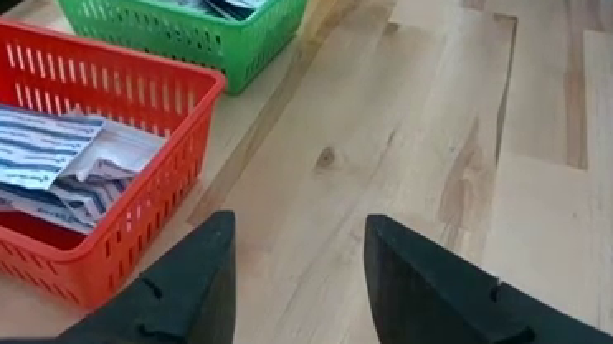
### How far in front of the end effector tip, along its axis, is the green basket @ [136, 22] in centimetres?
23.6 cm

### Distance, please: fingertips to the red basket @ [32, 68]. Give it in centimetres.
22.8 cm

### How far left/right must the TCP travel to sit in line with the green basket @ [136, 22] in centimetres?
Left: 8.4 cm

### My camera shows the green basket @ [136, 22]; should I move up or down in this frame to point straight at it?
Up

